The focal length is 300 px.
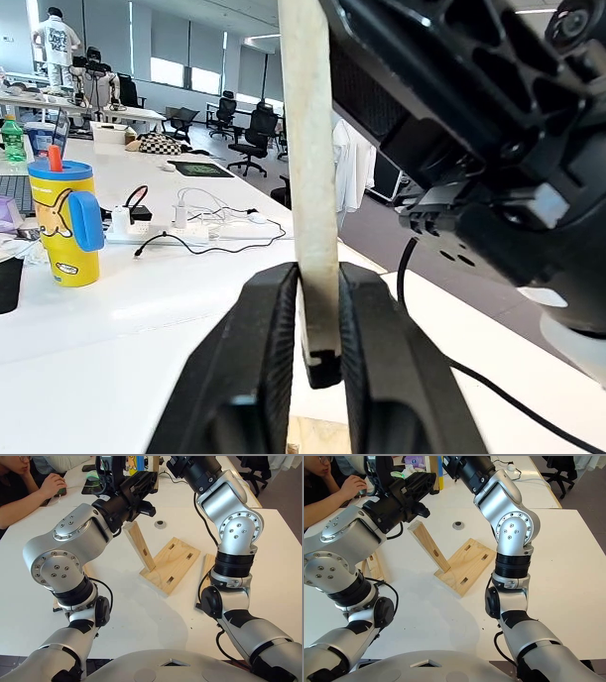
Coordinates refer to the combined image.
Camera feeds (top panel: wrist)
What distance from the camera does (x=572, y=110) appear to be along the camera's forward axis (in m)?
0.071

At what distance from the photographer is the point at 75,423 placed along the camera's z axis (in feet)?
1.060

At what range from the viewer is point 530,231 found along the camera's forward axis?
0.072 metres

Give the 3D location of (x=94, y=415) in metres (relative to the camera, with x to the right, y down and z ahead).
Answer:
(-0.239, 0.217, 0.336)

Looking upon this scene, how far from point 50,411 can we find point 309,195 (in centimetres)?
43.6

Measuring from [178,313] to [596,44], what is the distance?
1.868ft

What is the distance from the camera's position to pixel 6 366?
37.6cm

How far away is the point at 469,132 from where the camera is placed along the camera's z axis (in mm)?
74

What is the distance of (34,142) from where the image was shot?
105.6 cm

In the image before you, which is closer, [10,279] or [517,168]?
[517,168]

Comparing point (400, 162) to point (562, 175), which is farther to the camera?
point (400, 162)

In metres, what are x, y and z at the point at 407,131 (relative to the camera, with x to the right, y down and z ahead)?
(0.035, -0.031, 0.101)

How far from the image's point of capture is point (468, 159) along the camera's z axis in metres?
0.084

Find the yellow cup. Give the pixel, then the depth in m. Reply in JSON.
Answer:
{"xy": [63, 224], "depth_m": 0.497}

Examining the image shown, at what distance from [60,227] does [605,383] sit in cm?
64.2

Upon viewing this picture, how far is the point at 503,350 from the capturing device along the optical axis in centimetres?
57.3

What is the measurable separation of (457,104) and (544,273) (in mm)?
48

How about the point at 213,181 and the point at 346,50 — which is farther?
the point at 213,181
